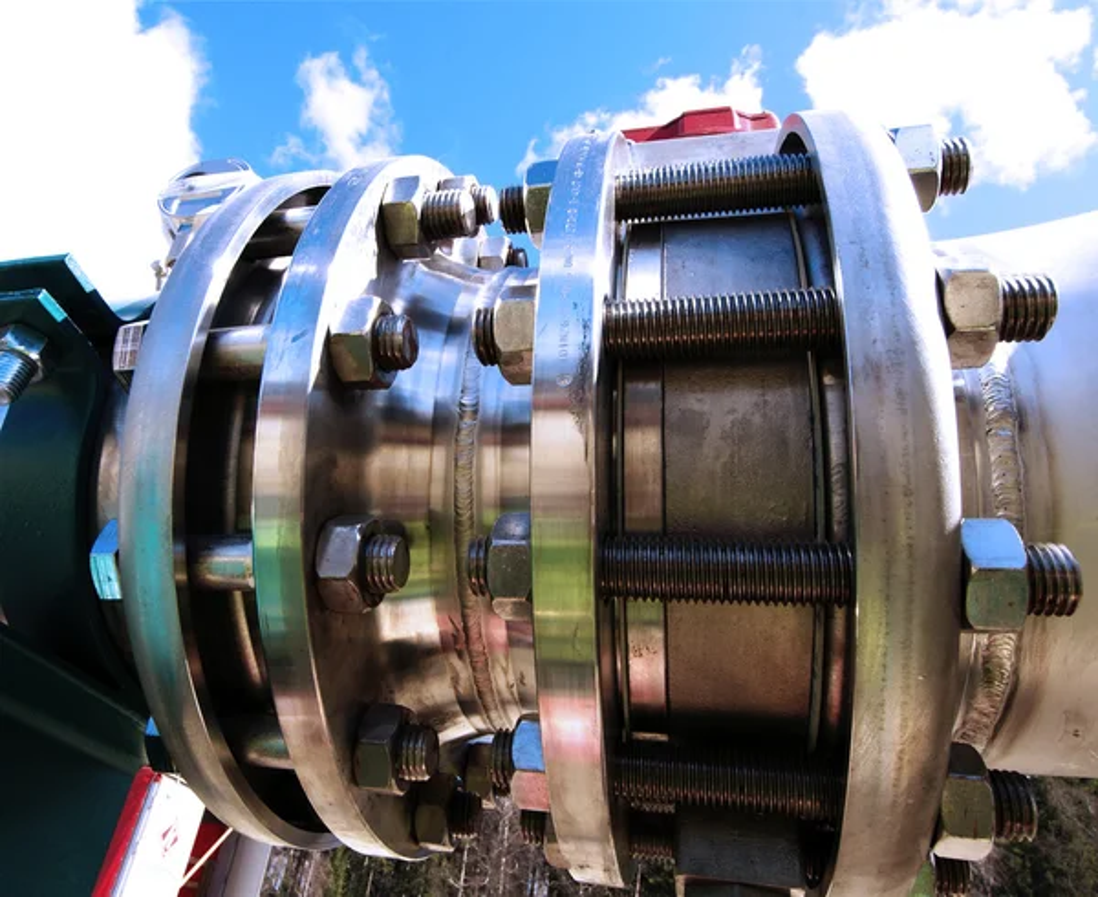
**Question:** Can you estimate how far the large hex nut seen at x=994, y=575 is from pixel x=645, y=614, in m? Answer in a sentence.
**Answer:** Measured in 3D, the distance from pixel x=645, y=614 to the large hex nut seen at x=994, y=575 is 0.143 m.

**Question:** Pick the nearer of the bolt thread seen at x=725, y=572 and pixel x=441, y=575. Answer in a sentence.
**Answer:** When the bolt thread seen at x=725, y=572 and pixel x=441, y=575 are compared by distance to the camera, the closer is the bolt thread seen at x=725, y=572.

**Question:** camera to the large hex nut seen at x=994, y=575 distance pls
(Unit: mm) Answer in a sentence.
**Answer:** The z-distance from the camera to the large hex nut seen at x=994, y=575 is 341 mm.

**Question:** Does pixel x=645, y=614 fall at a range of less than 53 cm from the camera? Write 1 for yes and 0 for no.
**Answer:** 1

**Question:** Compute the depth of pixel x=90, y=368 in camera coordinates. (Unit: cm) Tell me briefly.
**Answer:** Pixel x=90, y=368 sits 51.3 cm from the camera.

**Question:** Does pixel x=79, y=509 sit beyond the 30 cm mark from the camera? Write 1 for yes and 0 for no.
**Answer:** 1

